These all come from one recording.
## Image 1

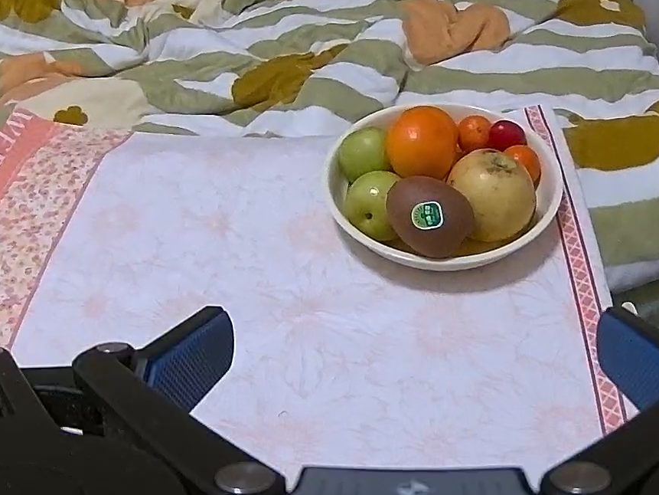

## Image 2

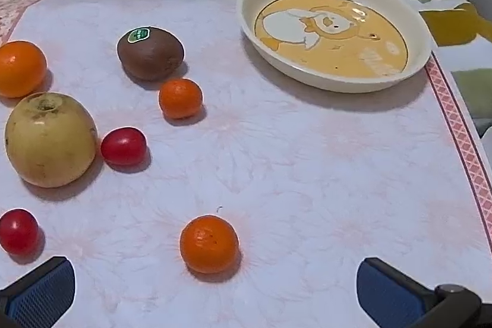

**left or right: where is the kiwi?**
left

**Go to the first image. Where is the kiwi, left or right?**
right

